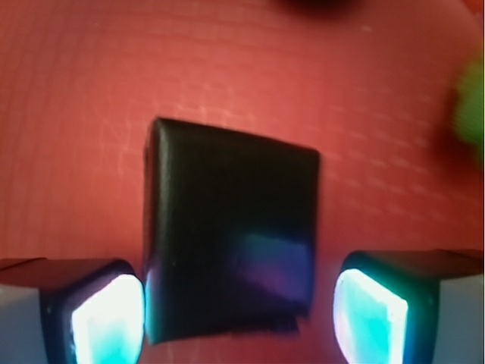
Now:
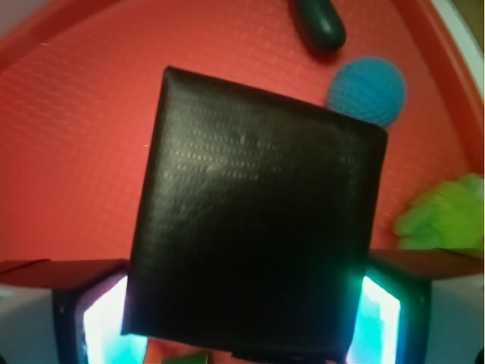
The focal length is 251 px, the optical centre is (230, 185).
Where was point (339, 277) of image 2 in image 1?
moved
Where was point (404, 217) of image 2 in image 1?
[470, 110]
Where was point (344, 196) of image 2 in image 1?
moved
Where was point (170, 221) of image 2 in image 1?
moved
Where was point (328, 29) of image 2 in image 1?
out of view
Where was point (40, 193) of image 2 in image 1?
out of view
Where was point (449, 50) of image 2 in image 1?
out of view
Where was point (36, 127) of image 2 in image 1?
out of view
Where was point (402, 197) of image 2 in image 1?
[440, 92]
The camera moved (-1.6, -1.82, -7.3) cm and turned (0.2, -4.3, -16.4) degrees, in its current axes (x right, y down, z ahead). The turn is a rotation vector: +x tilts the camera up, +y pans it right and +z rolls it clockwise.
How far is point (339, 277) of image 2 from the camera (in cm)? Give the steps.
In image 1: it moved, so can't triangulate
Depth by eye ≈ 6.4 cm
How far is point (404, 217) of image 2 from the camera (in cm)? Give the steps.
In image 1: (470, 110)
Lens distortion: too large to triangulate
Depth by eye ≈ 13.5 cm
